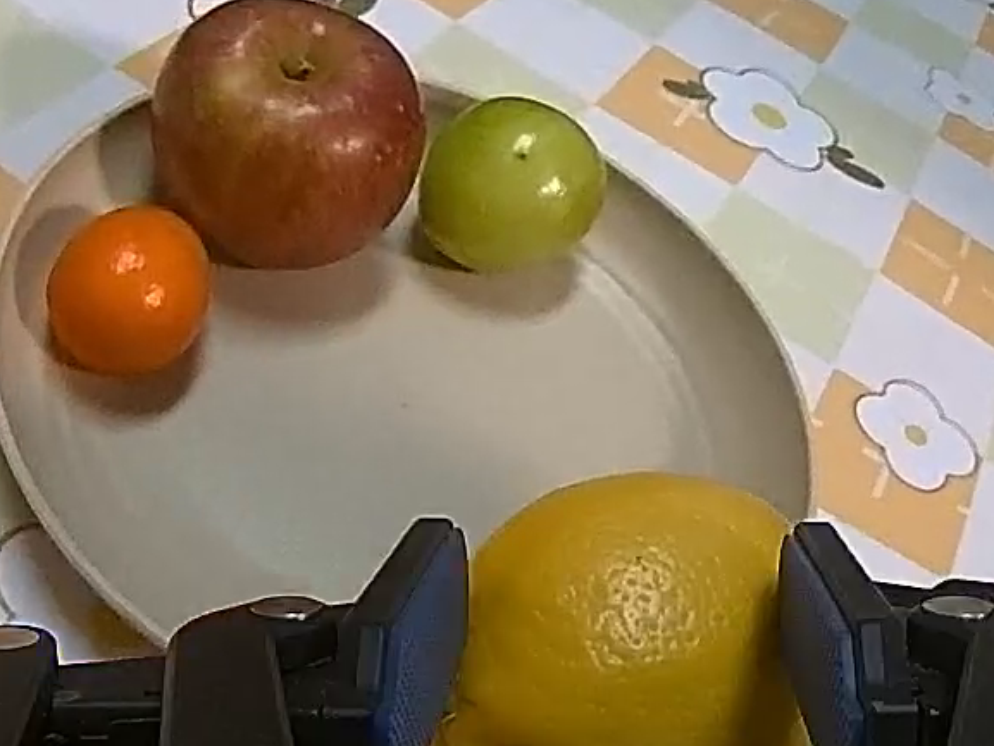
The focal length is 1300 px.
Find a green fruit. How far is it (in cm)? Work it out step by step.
Pixel: (514, 178)
Edges: (512, 97), (512, 267)
Size in pixels = 267 - 97 = 170 px
Physical size ~ 4.4 cm
Depth = focal length * physical size / size in pixels = 1300 * 4.4 / 170 = 33.6 cm
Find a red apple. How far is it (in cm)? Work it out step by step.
Pixel: (283, 107)
Edges: (152, 131), (424, 131)
Size in pixels = 424 - 152 = 272 px
Physical size ~ 6.4 cm
Depth = focal length * physical size / size in pixels = 1300 * 6.4 / 272 = 30.6 cm
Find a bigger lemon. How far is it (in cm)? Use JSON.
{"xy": [619, 698], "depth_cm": 15.0}
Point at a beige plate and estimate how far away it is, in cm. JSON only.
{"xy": [341, 404], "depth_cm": 29.8}
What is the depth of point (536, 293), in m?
0.349
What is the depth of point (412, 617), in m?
0.120
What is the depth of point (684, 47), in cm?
48.6
